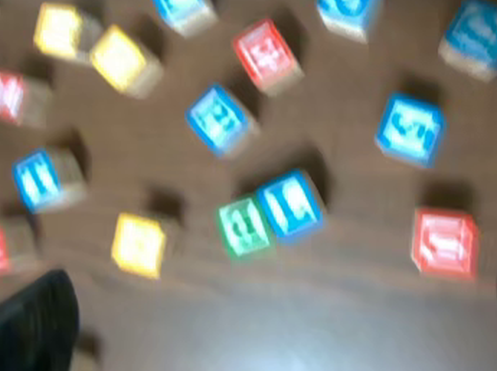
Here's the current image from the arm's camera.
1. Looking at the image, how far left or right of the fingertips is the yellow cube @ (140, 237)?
8.6 centimeters to the left
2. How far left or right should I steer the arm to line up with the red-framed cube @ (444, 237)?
9.5 centimeters to the right
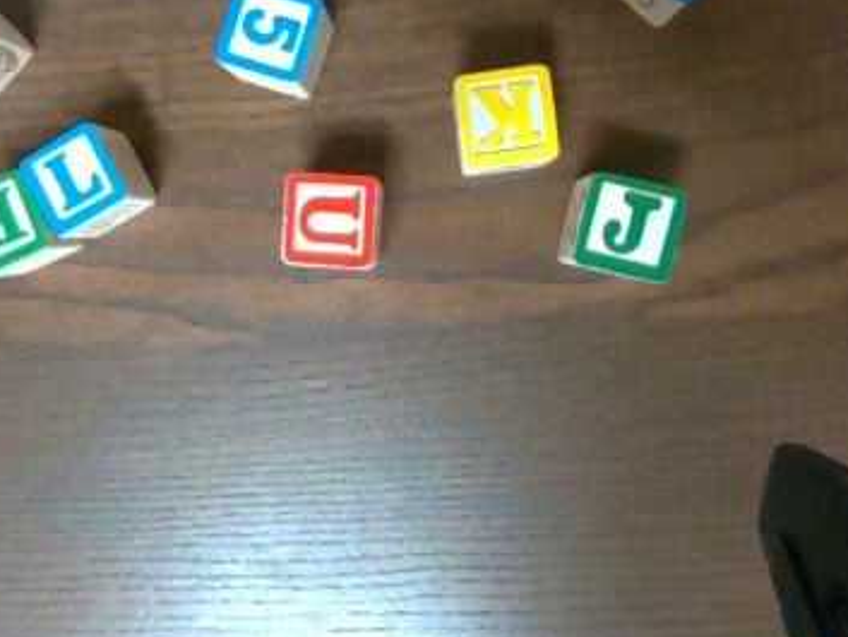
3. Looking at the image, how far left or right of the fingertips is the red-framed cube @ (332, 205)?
0.3 centimeters to the left
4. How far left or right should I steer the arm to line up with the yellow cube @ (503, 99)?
5.1 centimeters to the right
